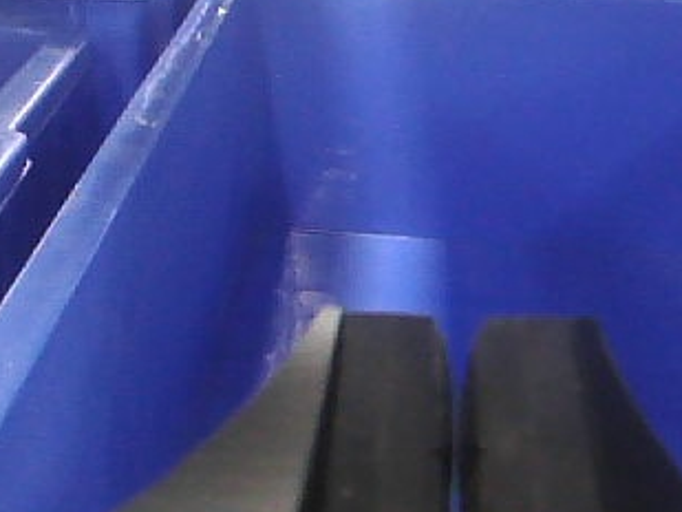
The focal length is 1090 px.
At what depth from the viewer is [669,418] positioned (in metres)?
0.54

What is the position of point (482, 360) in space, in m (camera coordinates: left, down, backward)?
(-0.013, 0.010, -0.103)

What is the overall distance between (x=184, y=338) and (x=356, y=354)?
1.226 feet

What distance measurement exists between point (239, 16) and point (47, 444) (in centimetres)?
31.3

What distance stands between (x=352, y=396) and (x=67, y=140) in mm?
399

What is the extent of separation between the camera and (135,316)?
394 mm

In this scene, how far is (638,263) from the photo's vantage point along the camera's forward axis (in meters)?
0.66

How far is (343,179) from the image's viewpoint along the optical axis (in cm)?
65.8

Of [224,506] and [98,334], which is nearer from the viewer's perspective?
[224,506]

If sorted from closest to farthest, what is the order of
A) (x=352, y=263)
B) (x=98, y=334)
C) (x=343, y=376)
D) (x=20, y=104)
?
(x=343, y=376) < (x=98, y=334) < (x=20, y=104) < (x=352, y=263)

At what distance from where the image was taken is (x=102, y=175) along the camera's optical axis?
38.2 cm

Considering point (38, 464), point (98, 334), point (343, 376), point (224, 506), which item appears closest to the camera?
point (224, 506)

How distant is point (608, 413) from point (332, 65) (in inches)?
21.25

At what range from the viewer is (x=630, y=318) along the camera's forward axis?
0.61m

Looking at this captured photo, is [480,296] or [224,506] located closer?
[224,506]

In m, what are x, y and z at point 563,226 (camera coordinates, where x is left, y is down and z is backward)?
(-0.137, -0.018, -0.663)

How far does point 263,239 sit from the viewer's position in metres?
0.64

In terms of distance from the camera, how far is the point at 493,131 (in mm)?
635

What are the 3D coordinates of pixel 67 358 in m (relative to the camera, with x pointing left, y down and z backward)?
(0.077, 0.028, -0.323)

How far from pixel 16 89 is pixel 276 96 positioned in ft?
0.67

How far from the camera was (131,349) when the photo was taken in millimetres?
390

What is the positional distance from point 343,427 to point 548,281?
21.88 inches

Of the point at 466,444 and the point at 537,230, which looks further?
the point at 537,230
